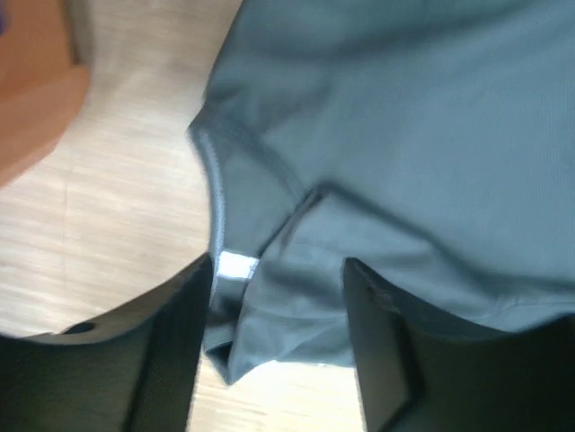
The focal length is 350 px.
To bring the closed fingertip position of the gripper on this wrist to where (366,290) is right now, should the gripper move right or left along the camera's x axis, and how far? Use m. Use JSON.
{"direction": "right", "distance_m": 0.026}

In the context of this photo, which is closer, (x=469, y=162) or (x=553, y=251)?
(x=469, y=162)

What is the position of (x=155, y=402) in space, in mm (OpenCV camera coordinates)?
(-30, 41, 78)

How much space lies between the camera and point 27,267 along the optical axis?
0.28 m

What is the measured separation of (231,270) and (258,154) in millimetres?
96

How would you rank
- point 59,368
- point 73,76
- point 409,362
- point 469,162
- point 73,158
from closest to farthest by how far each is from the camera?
point 59,368, point 409,362, point 73,76, point 469,162, point 73,158

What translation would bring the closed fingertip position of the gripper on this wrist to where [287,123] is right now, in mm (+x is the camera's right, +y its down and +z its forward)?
(3, -71, 49)

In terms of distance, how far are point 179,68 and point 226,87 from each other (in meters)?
0.03

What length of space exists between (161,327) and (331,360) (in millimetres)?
231

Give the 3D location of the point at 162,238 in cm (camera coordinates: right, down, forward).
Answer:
(-9.0, 1.5, 25.2)

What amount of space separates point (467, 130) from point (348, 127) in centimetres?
6.5

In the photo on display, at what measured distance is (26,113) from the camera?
0.490 ft

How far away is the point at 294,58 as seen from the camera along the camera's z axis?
7.04 inches

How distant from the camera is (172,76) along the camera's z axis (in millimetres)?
191

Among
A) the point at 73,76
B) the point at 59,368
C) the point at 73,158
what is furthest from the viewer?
the point at 73,158

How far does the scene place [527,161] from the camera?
196 mm

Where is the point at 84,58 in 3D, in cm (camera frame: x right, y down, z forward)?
(-11.0, -8.6, 18.9)

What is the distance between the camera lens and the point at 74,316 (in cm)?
30.8

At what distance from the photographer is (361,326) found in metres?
0.11

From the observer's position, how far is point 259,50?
0.589ft

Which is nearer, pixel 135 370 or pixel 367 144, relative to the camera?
pixel 135 370

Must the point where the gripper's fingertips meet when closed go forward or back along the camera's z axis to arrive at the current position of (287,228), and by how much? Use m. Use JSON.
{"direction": "forward", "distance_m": 0.084}

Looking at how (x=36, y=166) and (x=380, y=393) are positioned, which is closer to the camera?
(x=380, y=393)

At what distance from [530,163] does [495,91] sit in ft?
0.16

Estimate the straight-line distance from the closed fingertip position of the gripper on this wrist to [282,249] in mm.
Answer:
91

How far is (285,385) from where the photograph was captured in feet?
1.09

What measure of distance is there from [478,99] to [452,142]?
0.03 meters
